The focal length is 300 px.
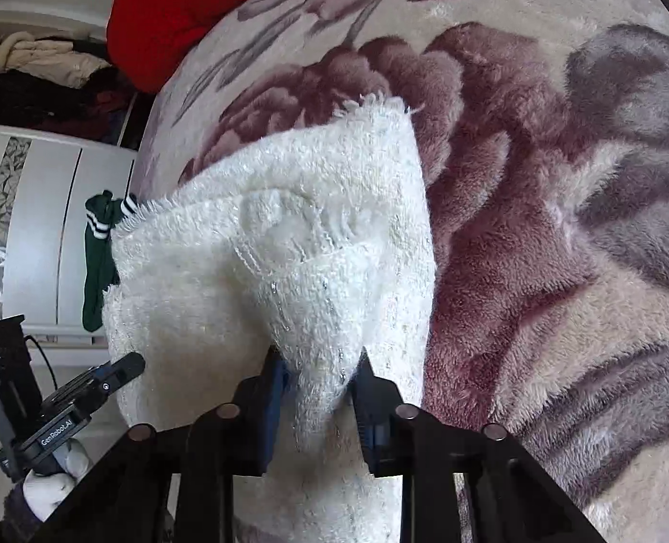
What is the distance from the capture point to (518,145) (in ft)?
0.492

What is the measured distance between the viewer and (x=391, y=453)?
6.9cm

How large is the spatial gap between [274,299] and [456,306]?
0.109m

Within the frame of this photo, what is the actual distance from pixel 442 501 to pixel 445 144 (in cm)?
19.8

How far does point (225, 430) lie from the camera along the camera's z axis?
0.225ft

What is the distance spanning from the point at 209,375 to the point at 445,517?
0.461 feet

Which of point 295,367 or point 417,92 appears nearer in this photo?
point 295,367

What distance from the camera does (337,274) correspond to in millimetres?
119

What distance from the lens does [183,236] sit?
16.5 cm

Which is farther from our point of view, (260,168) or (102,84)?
(102,84)

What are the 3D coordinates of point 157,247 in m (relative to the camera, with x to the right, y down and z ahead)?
(-0.117, -0.017, 0.171)

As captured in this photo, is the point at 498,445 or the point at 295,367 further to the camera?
the point at 295,367

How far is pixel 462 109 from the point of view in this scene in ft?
0.571

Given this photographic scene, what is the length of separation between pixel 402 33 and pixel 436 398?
0.307 metres

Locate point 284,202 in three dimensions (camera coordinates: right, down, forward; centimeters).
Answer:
(-2.6, -3.7, 15.3)

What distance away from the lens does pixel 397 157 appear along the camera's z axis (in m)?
0.164

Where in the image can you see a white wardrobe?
(31,218)

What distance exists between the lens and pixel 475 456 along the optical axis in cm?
6.2
